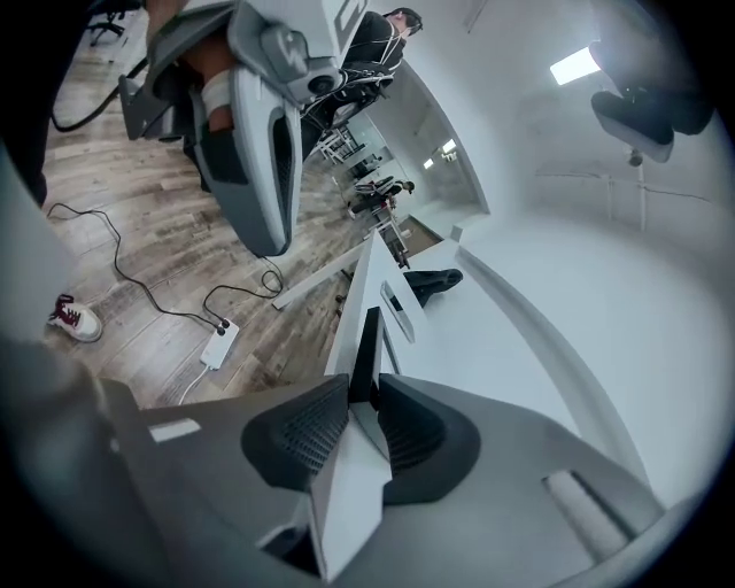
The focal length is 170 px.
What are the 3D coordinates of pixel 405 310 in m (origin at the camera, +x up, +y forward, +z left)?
(-0.059, 0.547, -0.126)

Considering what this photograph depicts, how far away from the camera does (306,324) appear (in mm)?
1214

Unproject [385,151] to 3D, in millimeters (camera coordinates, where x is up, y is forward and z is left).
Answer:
(4757, 4862, -622)

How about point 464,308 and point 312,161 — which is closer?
point 464,308

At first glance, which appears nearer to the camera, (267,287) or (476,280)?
(267,287)

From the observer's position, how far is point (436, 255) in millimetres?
2575

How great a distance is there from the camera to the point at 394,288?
1.748ft

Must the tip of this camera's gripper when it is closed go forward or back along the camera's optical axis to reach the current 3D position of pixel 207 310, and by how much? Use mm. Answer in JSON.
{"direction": "forward", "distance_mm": 545}

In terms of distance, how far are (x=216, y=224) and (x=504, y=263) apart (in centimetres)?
242.2

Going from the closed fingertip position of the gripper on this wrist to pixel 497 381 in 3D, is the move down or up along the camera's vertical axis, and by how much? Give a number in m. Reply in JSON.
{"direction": "down", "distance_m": 0.525}

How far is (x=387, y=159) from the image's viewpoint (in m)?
4.998

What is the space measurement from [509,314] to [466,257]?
1.218 metres

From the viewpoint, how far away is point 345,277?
6.863ft

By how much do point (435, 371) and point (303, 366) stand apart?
0.817 m

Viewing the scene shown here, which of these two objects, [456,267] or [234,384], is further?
[456,267]

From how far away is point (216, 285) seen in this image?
736 mm

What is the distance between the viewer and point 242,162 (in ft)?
0.209

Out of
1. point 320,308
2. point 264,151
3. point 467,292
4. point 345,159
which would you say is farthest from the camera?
point 345,159

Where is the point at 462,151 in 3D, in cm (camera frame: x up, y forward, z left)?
(200.3, 186.3, -135.1)

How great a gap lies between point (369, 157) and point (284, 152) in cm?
668.1

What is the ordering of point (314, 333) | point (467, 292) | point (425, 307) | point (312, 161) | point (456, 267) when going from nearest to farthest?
point (314, 333) → point (467, 292) → point (425, 307) → point (456, 267) → point (312, 161)

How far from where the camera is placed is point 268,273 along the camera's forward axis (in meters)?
1.091

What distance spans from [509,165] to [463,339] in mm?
2629

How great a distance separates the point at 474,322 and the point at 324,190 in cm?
320.8

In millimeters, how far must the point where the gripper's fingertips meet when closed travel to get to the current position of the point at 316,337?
1231

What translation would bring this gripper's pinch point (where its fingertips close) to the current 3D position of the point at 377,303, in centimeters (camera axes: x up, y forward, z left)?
(3.0, 23.7, -2.8)

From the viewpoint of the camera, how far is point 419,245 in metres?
3.733
